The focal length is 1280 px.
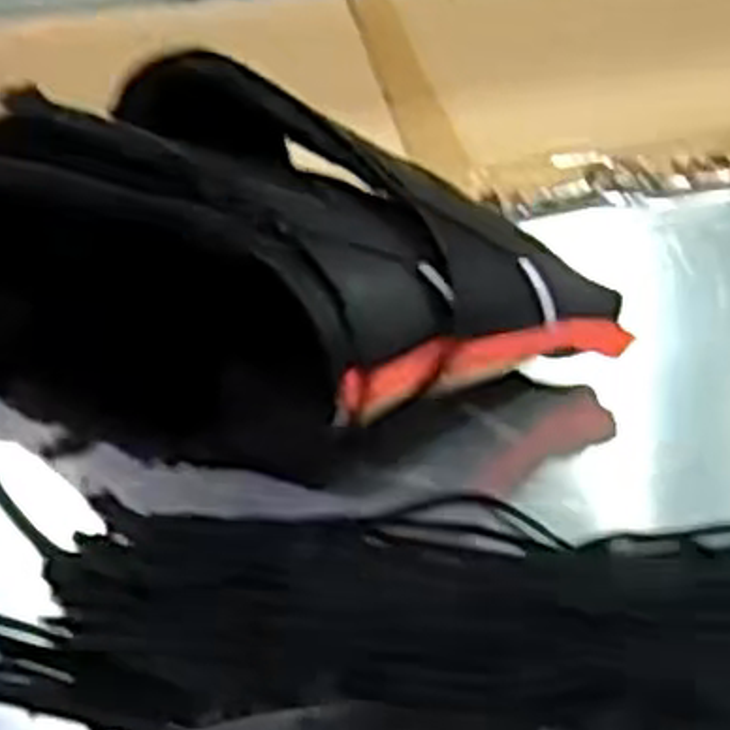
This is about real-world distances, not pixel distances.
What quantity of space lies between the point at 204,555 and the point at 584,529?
0.511 ft

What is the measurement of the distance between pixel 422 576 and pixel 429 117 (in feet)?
0.966

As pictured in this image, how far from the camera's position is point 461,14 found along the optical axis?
77.8 cm

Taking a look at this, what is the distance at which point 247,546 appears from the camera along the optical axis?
519 mm

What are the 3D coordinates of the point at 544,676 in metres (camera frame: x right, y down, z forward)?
(0.067, 0.116, 0.473)

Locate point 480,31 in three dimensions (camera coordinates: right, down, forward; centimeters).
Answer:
(7.0, -20.2, 77.3)

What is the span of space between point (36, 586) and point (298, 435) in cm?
12.0

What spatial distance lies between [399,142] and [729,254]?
184 millimetres

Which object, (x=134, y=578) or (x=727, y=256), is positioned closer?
(x=134, y=578)

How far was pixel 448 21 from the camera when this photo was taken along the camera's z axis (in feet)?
2.527

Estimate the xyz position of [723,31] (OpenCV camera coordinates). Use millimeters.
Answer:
(221, -206, 777)

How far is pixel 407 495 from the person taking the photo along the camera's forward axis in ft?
1.784

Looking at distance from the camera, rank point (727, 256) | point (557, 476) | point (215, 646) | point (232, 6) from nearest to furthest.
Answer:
1. point (215, 646)
2. point (557, 476)
3. point (727, 256)
4. point (232, 6)

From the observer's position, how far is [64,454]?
552mm

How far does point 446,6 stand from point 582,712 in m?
0.466

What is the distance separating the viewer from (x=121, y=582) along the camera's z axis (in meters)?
0.503

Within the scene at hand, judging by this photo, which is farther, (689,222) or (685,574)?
(689,222)

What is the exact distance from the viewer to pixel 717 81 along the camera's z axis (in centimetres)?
75.8

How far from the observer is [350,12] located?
75.7cm

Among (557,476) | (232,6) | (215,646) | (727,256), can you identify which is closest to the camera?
(215,646)

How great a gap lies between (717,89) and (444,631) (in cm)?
42.0

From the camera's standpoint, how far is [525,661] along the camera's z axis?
476mm
